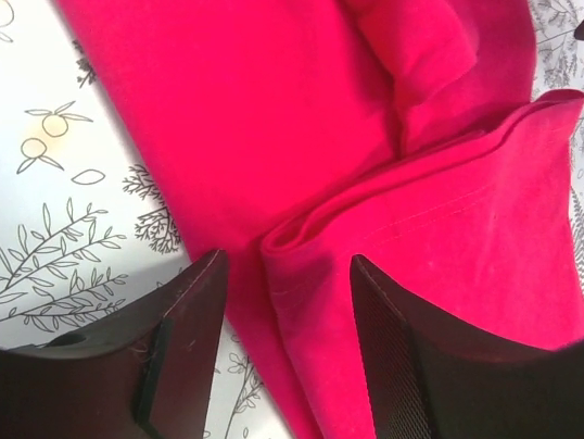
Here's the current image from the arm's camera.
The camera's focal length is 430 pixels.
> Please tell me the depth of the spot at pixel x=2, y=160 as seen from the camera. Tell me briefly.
It's 11.7 centimeters away.
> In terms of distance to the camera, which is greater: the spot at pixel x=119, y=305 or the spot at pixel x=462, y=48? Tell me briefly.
The spot at pixel x=462, y=48, by depth.
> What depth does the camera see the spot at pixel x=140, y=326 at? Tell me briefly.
I'd say 8.2 centimeters.
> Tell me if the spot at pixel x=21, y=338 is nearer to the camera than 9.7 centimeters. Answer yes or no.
no
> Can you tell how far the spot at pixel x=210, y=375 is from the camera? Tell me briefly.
Looks like 12.2 centimeters.
